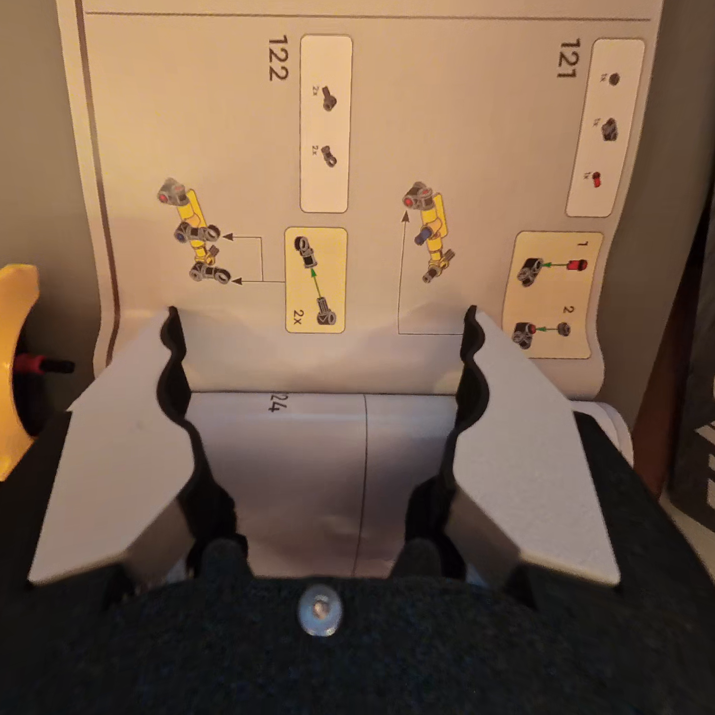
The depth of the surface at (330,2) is 0.121 m.
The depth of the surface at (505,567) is 0.065 m.
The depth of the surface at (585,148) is 0.138 m.
